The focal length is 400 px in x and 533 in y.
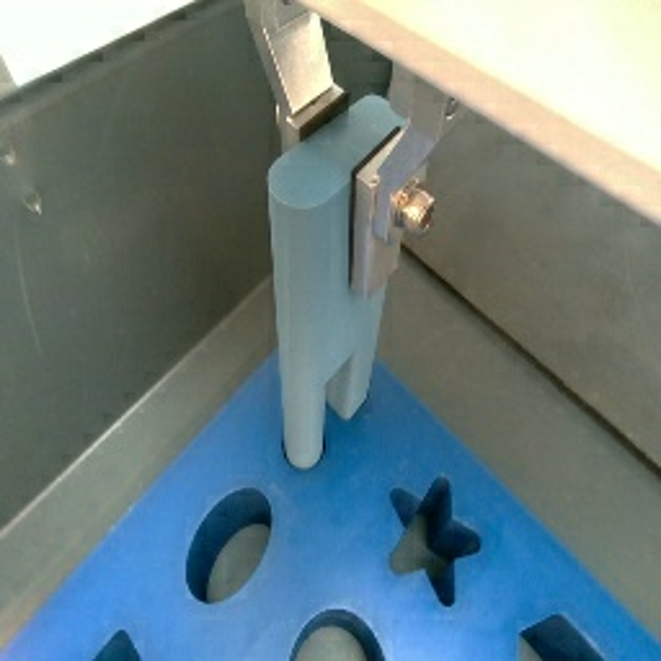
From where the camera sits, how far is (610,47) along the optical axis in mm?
62

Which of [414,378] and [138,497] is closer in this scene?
[138,497]

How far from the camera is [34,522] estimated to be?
241 mm

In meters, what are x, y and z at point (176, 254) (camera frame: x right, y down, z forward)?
(-0.098, -0.038, 0.270)

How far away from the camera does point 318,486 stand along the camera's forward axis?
20.7 cm

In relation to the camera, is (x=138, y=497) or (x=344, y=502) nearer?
(x=344, y=502)

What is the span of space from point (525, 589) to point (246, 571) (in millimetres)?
146

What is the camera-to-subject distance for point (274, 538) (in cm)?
19.5

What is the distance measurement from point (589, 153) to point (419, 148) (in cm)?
4.8

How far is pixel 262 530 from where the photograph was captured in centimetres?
23.9

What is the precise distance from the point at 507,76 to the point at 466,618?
0.587 ft

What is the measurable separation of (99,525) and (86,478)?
27mm

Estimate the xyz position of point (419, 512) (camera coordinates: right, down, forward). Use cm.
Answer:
(5.8, 8.3, 24.3)

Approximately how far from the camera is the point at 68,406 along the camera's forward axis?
0.248m

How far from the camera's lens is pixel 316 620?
191 mm

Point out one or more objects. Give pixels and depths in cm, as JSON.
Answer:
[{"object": "peg", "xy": [321, 300], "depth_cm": 14.0}, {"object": "board", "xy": [336, 564], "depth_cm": 19.1}]

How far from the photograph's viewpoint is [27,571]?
0.229 m

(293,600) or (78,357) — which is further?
(78,357)
